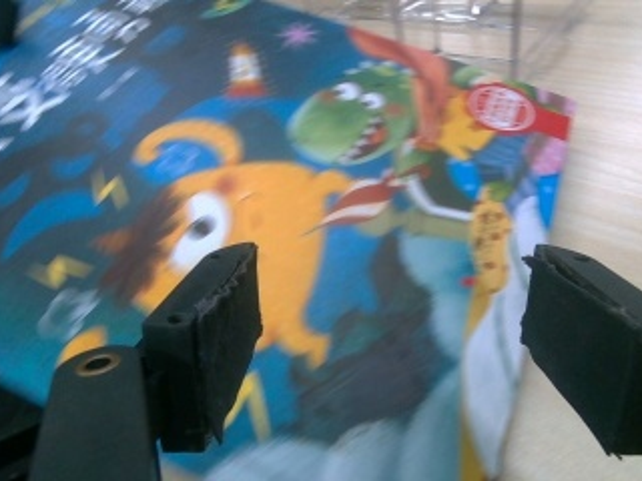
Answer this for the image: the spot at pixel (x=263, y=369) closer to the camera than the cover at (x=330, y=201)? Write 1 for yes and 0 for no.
1
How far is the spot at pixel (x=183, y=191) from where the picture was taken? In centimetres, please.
roughly 19.4 centimetres
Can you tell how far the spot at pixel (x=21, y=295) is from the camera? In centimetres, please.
roughly 17.5 centimetres
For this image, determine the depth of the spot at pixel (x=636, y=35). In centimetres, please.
roughly 29.4 centimetres
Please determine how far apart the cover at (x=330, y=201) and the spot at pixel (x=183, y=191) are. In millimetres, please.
roughly 64 millimetres
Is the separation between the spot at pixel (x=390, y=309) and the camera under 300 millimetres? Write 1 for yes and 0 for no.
1
